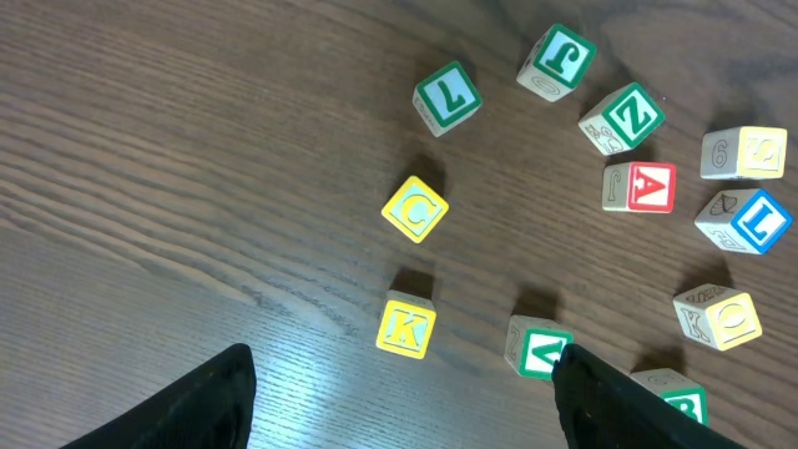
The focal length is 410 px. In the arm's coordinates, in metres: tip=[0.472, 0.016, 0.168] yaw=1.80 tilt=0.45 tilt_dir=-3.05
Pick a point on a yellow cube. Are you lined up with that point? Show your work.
Yellow cube: at (417, 207)
Where the gripper would land: (383, 273)
Offset right in the picture ≈ 0.019 m
Offset up in the picture ≈ 0.043 m
Picture right, in the arm's axes = (cos(yaw), sin(yaw)) = (cos(1.80), sin(1.80)) = (-0.227, 0.974)
Picture up, in the arm's axes = (-sin(yaw), cos(yaw)) = (-0.974, -0.227)
Move = offset right · picture right + offset up · picture up = 0.019 · (-0.227, 0.974) + 0.043 · (-0.974, -0.227) = (-0.046, 0.009) m
Goal = tip + move = (0.472, 0.016) + (-0.046, 0.009) = (0.426, 0.025) m
Length of the move = √((-0.046)² + 0.009²) = 0.047 m
Lined up (within 0.02 m)? 0.047 ≥ 0.02, so no
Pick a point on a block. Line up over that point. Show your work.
Block: at (555, 66)
Where the gripper would land: (383, 273)
Offset right in the picture ≈ 0.100 m
Offset up in the picture ≈ 0.127 m
Picture right, in the arm's axes = (cos(yaw), sin(yaw)) = (cos(1.80), sin(1.80)) = (-0.227, 0.974)
Picture up, in the arm's axes = (-sin(yaw), cos(yaw)) = (-0.974, -0.227)
Move = offset right · picture right + offset up · picture up = 0.100 · (-0.227, 0.974) + 0.127 · (-0.974, -0.227) = (-0.146, 0.069) m
Goal = tip + move = (0.472, 0.016) + (-0.146, 0.069) = (0.326, 0.085) m
Length of the move = √((-0.146)² + 0.069²) = 0.161 m
Already lined up (within 0.02 m)? 0.161 ≥ 0.02, so no
